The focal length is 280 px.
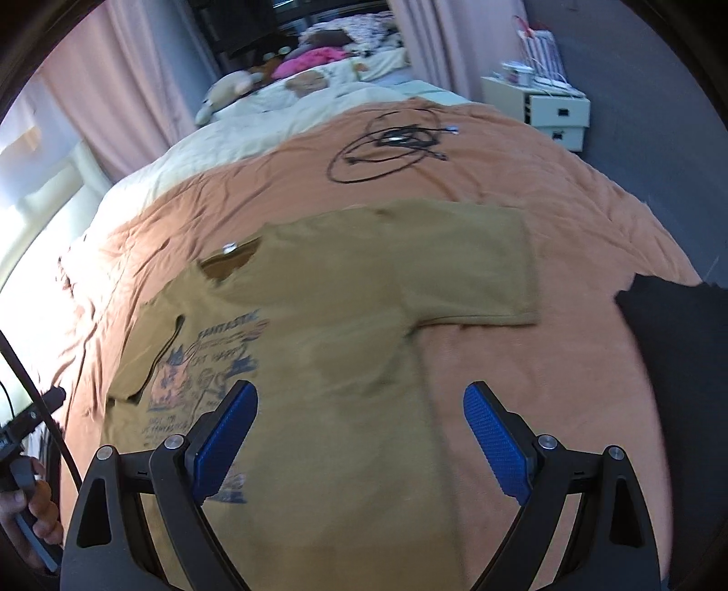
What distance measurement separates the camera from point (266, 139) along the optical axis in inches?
28.88

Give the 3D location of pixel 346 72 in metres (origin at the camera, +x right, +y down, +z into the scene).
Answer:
(-0.077, -1.069, 0.987)

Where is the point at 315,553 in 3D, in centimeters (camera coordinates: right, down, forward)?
(-4.0, 20.3, 17.1)

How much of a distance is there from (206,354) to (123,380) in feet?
0.690

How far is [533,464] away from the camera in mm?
61

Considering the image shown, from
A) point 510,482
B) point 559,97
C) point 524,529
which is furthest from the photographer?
point 559,97

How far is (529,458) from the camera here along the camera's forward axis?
6.3 cm

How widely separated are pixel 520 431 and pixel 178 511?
10.0 cm

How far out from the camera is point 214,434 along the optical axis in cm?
7.6

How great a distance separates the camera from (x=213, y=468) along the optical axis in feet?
0.230

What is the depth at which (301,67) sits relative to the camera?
3.261 feet

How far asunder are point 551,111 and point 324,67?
104.9 cm

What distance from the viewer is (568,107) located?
793mm

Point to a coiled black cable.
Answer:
(387, 145)

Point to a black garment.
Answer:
(673,345)

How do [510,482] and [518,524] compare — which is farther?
[510,482]

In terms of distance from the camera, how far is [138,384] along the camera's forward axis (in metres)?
0.336

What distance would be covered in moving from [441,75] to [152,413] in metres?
1.645

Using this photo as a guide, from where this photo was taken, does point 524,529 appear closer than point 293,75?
Yes
